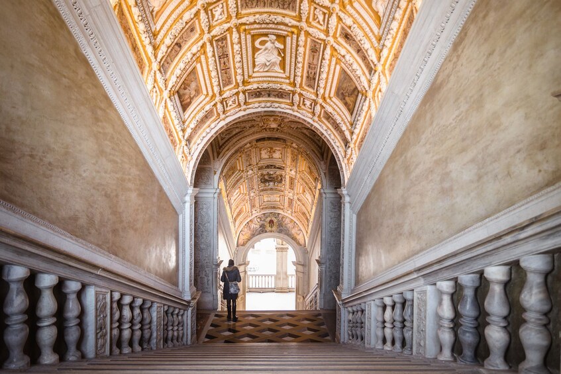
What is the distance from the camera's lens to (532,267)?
2031 millimetres

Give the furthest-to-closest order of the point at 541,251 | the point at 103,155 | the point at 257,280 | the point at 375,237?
the point at 257,280, the point at 375,237, the point at 103,155, the point at 541,251

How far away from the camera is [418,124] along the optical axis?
4453mm

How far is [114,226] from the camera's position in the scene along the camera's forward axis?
4488 millimetres

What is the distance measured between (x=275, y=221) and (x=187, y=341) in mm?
16021

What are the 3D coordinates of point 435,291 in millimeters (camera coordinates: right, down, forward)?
(1257, 849, 3334)

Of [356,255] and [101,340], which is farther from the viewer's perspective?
[356,255]

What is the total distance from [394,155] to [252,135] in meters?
8.40

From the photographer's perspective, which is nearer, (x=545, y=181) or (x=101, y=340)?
(x=545, y=181)

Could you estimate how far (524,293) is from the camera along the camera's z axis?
2070 mm

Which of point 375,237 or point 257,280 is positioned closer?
point 375,237

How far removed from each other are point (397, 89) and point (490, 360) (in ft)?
11.2

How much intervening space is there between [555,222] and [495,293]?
705mm

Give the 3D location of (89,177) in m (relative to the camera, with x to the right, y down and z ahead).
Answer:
(-1.78, -0.09, 3.84)

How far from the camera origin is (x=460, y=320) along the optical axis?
2.81 metres

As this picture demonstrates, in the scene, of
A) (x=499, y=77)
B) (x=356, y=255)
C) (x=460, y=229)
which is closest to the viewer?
(x=499, y=77)

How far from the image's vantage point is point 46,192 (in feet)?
10.2

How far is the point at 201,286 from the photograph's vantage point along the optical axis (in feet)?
42.7

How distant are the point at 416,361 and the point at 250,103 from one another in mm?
6832

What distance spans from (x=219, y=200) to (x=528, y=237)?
13.2m

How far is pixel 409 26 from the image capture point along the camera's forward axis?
4586 mm

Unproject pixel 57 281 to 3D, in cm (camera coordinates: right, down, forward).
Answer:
(-150, 63, 276)

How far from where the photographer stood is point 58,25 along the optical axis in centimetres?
328
